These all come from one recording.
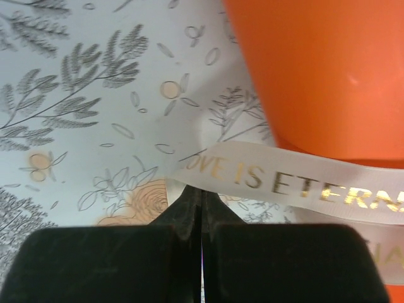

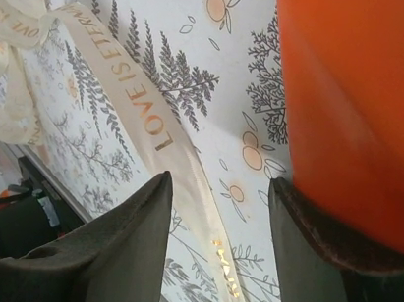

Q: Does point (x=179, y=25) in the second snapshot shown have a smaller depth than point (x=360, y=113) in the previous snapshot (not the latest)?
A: Nope
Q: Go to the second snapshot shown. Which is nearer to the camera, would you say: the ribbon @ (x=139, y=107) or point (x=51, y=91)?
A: The ribbon @ (x=139, y=107)
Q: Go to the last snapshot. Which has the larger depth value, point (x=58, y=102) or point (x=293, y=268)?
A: Point (x=58, y=102)
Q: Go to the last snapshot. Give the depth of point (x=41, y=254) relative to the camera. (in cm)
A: 7.7 cm
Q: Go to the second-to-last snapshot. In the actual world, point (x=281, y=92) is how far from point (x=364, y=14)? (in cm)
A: 4.3 cm
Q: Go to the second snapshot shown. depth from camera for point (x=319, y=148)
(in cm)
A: 12.4 cm
